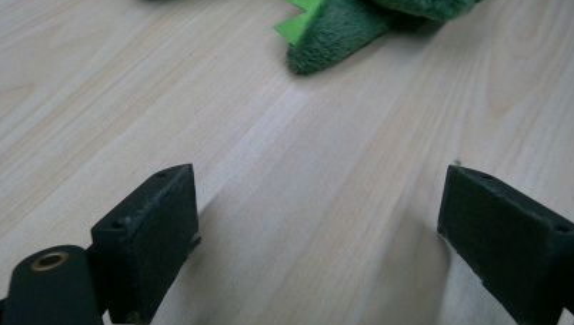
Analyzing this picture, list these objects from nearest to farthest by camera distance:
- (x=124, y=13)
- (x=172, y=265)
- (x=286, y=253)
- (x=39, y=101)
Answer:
(x=172, y=265) → (x=286, y=253) → (x=39, y=101) → (x=124, y=13)

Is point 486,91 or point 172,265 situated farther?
point 486,91

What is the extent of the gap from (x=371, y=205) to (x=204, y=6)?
127 millimetres

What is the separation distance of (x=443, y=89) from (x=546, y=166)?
0.048 m

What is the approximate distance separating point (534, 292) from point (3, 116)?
17.8 centimetres

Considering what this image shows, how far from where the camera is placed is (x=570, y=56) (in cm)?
14.2

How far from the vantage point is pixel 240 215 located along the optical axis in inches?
4.15

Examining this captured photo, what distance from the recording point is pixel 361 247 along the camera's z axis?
101 millimetres

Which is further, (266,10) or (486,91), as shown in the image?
(266,10)

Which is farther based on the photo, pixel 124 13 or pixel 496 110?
pixel 124 13

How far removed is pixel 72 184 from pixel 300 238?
0.271 ft

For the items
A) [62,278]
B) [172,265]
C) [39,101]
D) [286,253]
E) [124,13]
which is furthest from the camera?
[124,13]

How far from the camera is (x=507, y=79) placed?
135 mm

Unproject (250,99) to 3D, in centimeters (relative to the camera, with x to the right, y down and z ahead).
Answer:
(-1.5, -2.6, 12.8)

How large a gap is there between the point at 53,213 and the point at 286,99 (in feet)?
0.305

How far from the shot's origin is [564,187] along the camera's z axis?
111mm

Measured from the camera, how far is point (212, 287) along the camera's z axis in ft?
0.311

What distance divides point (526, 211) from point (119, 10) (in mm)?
181

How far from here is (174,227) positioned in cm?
7.5

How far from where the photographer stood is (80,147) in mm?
117

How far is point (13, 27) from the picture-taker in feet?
0.481

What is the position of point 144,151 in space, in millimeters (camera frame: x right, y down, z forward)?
(-53, -4, 117)

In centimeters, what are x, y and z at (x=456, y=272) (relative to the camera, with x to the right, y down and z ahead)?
(5.4, 3.5, 9.7)
